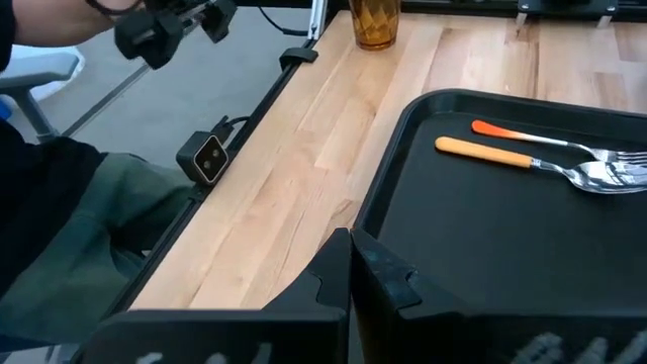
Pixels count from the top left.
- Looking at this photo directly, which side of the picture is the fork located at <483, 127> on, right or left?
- right
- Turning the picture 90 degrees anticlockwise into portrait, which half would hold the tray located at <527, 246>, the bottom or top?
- top
